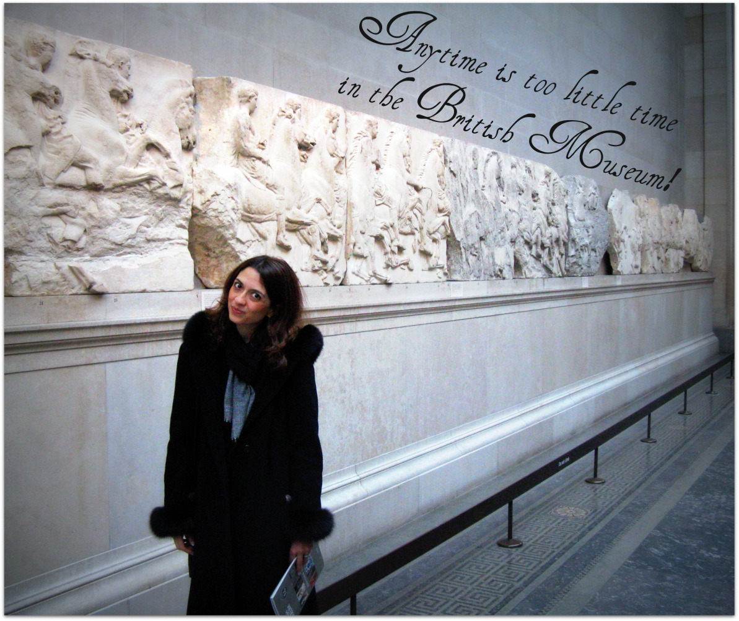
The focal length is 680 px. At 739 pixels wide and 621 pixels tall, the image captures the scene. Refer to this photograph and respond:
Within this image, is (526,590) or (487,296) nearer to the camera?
(526,590)

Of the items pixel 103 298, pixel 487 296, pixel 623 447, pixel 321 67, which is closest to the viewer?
pixel 103 298

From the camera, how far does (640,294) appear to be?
1050 cm

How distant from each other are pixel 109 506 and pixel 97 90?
192 centimetres

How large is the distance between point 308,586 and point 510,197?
521cm

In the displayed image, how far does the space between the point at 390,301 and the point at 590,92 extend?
594 cm

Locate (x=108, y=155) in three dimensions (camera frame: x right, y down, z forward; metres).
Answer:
(-1.18, -0.70, 3.07)

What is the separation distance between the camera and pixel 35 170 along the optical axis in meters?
2.82

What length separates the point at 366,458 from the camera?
486cm

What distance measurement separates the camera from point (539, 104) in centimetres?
777

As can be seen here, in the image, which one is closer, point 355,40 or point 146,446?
point 146,446

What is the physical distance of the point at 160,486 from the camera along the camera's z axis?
3406mm

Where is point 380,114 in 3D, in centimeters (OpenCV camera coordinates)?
(8, -153, 529)

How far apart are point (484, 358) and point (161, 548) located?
12.0ft

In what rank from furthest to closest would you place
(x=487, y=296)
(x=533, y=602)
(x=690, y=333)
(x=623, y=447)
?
(x=690, y=333)
(x=623, y=447)
(x=487, y=296)
(x=533, y=602)

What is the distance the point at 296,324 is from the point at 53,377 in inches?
49.8

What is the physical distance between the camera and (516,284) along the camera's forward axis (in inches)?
269

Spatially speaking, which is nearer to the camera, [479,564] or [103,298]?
[103,298]

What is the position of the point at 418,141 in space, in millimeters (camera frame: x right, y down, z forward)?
(385, -1330, 5348)

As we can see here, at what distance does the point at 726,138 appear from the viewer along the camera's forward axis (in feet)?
51.1

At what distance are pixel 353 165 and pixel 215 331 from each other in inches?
99.7

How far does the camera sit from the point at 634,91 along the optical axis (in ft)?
37.1

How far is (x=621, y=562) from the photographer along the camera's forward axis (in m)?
4.52
